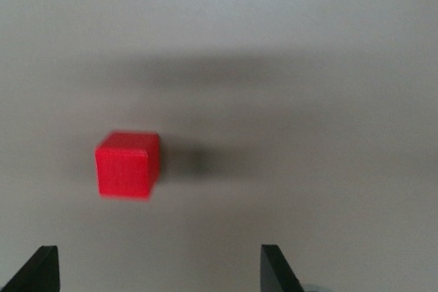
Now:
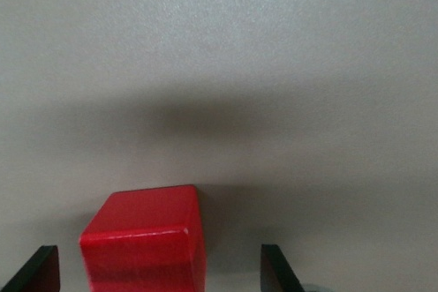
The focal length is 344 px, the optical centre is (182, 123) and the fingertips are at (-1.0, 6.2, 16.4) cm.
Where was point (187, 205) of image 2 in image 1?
[151, 143]
